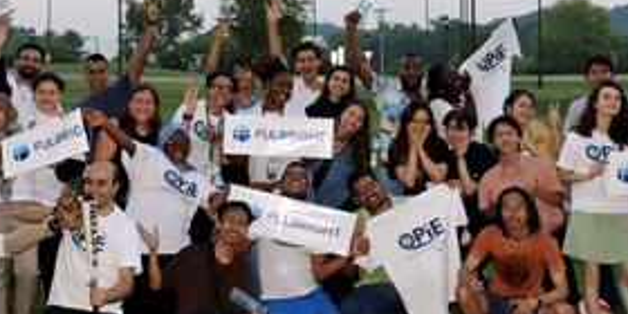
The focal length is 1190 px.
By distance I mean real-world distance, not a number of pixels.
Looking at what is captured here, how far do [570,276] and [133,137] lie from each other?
4483 mm

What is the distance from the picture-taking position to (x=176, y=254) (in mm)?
10960

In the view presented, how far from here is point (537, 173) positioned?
11336 millimetres

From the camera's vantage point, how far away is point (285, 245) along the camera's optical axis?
1092cm

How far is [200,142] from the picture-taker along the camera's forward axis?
12039 millimetres

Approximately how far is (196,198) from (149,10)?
2165mm

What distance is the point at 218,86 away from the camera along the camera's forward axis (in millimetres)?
11900

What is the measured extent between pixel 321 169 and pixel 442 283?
1.81 metres

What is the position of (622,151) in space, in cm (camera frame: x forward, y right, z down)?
(1106, 278, -5)

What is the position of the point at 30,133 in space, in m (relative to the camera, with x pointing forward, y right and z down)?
(10.57, -2.56, -0.21)

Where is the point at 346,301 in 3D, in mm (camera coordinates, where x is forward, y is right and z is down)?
(11906, 320, 1441)

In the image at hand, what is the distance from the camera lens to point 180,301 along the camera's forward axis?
1037 cm

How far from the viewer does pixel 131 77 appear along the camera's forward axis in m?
11.9

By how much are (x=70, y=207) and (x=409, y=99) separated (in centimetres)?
505

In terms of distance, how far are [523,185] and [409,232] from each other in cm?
115

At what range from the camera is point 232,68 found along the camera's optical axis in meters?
12.7

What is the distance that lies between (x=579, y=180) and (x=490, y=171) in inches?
33.9

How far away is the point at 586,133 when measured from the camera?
1127 cm
